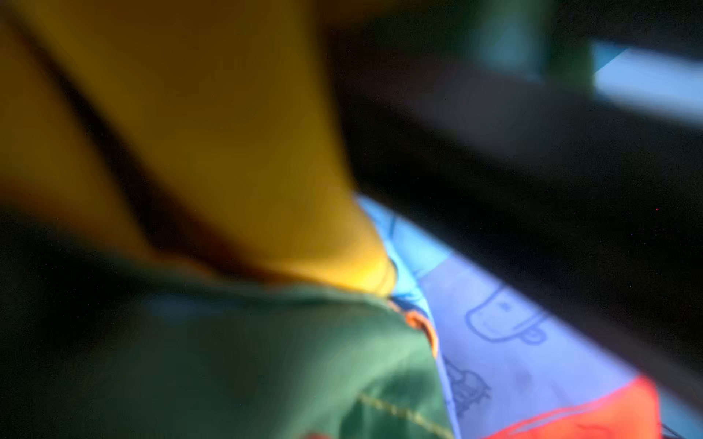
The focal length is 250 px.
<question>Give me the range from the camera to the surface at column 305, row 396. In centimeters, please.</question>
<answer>About 6.0cm.</answer>
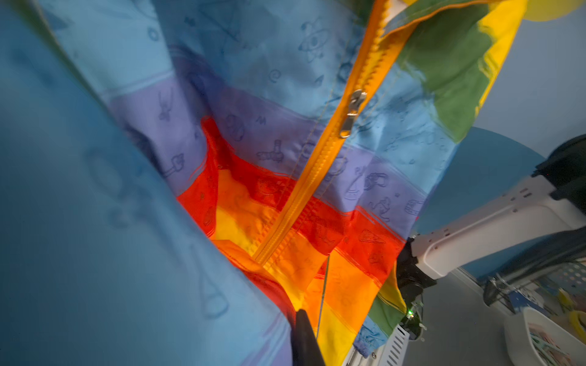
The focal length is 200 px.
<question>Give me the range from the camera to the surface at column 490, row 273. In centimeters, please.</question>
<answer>About 60.6cm.</answer>
